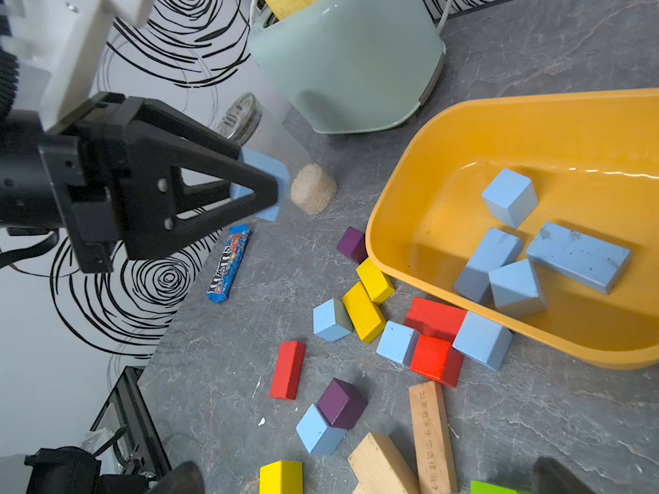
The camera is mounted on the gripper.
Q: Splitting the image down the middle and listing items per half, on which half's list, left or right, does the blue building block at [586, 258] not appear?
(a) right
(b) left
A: (b) left
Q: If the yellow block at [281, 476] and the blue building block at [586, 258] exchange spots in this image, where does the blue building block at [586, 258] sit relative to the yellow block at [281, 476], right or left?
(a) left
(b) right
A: (a) left
